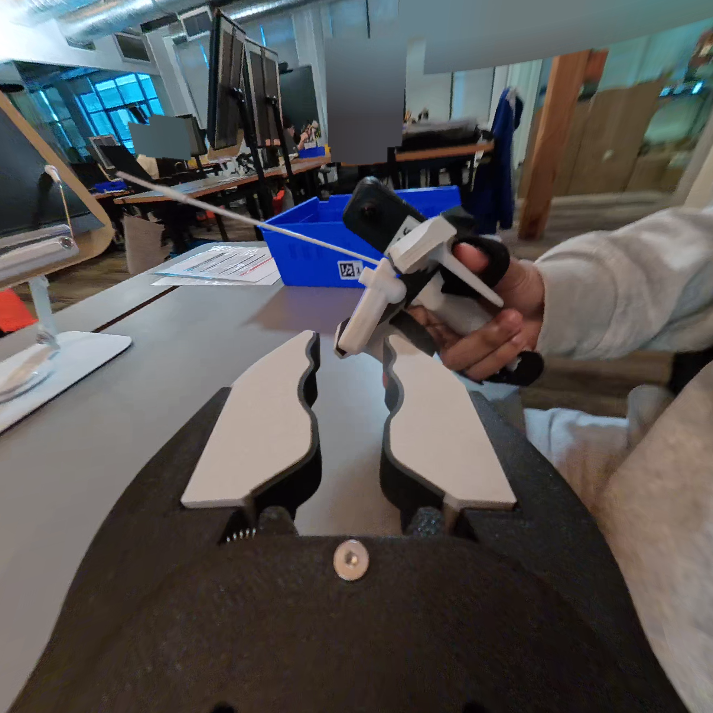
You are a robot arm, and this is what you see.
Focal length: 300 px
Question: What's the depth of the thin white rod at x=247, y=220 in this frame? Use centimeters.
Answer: I'd say 41.0 centimeters.

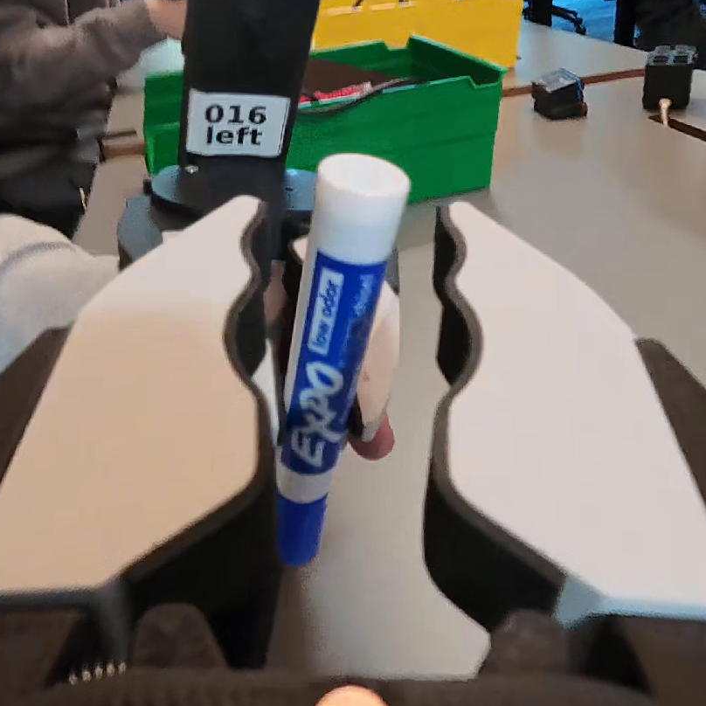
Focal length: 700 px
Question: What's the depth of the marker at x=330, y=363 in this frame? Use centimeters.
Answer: I'd say 16.1 centimeters.

